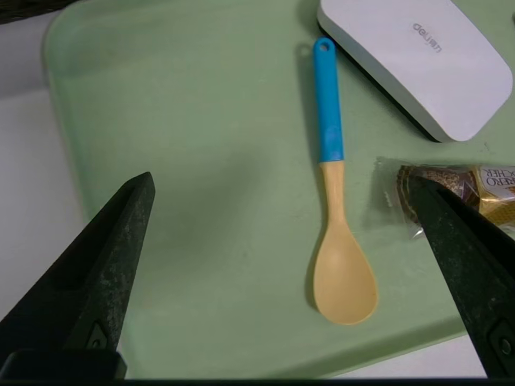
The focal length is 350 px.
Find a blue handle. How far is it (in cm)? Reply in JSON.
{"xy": [325, 49], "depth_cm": 21.9}
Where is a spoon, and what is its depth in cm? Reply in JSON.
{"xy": [346, 296], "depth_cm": 22.6}
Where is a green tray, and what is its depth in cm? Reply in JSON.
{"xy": [179, 74], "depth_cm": 22.7}
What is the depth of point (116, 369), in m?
0.056
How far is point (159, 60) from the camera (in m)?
0.226
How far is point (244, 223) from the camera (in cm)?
22.6
